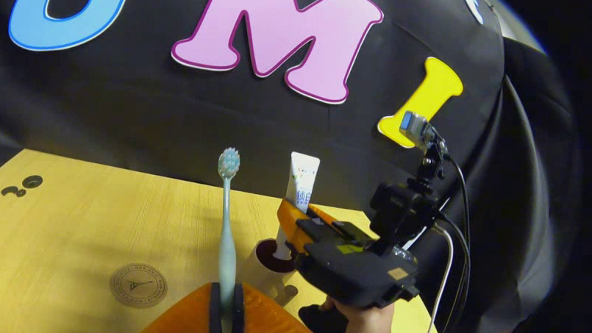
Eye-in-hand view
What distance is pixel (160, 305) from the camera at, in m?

0.24m

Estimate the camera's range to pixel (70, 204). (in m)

0.29m

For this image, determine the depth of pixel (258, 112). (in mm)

476mm

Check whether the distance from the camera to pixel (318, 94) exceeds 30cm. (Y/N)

Y

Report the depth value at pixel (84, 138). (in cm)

37cm

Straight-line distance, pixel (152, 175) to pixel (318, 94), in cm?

45cm

